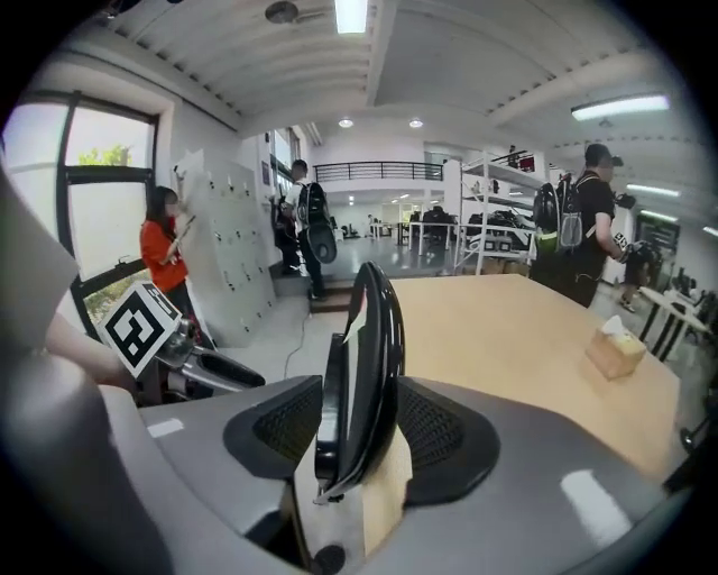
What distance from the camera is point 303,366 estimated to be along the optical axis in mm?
1268

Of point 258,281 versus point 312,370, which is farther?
point 258,281

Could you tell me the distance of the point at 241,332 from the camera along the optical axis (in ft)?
4.651

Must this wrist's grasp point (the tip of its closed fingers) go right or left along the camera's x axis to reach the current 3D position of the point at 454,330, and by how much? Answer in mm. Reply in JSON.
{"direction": "right", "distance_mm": 266}

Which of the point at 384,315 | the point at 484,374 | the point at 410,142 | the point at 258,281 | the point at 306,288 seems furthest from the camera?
the point at 410,142

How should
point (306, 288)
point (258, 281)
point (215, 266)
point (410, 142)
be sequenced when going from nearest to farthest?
point (215, 266) < point (258, 281) < point (306, 288) < point (410, 142)

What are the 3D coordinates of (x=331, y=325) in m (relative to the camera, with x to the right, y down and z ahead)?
(-0.305, 0.351, 1.816)

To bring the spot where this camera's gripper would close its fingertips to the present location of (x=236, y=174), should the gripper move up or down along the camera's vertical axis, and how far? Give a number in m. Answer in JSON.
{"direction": "up", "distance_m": 1.233}

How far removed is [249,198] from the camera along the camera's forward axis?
1553 millimetres

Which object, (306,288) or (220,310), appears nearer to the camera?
(220,310)

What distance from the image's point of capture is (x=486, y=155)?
56.17 inches

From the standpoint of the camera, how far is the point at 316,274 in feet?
7.204

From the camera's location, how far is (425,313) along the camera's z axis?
1.665 ft

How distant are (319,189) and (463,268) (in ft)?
7.705

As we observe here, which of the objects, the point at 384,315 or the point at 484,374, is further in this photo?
the point at 484,374

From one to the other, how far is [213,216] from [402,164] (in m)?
7.802

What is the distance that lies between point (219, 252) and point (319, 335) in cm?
119.0

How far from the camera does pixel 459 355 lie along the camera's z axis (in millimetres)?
342

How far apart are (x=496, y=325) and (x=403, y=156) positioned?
8.396m

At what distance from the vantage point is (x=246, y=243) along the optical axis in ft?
5.073

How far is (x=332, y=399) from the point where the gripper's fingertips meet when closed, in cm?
26.8

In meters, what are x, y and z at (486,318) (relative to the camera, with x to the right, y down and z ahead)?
(0.396, 0.080, 0.456)

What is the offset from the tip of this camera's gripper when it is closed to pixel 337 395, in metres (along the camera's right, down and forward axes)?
(-0.039, 0.160, 0.211)

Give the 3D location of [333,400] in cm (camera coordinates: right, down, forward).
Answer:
(-5.2, 21.8, 30.9)

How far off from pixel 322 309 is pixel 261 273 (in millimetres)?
862

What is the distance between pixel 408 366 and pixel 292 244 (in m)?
2.688

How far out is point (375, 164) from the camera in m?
6.215
